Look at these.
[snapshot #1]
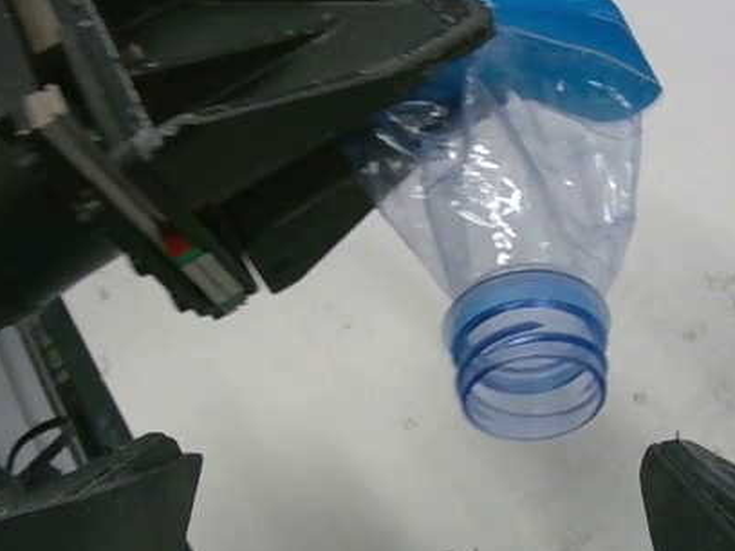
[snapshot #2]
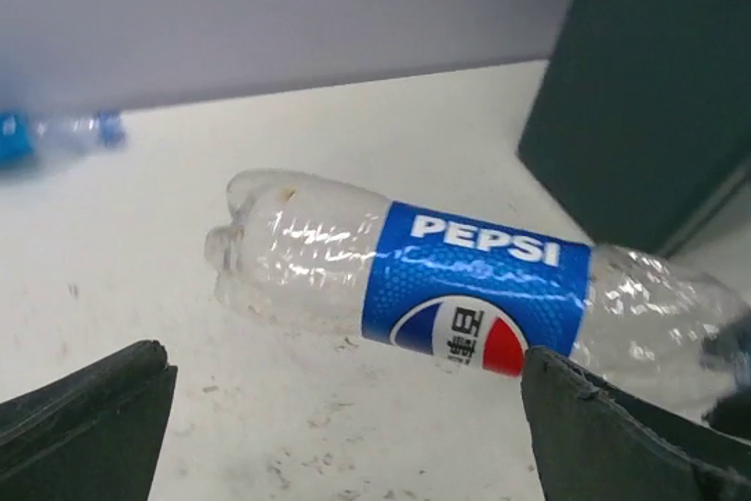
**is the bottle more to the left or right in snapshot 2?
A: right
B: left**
B

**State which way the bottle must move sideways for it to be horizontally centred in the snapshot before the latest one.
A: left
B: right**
A

